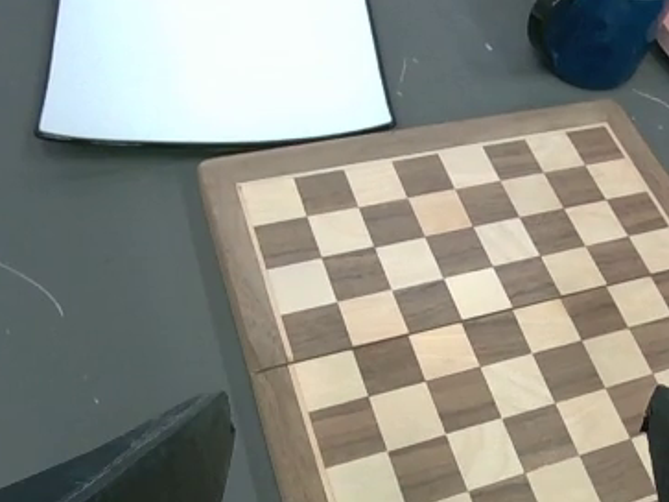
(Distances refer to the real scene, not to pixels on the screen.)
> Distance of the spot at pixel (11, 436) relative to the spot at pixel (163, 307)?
Approx. 97 mm
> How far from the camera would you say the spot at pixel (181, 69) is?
Approx. 497 mm
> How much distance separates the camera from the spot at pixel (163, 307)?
Approx. 409 mm
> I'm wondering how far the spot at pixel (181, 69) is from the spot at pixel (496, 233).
Approx. 234 mm
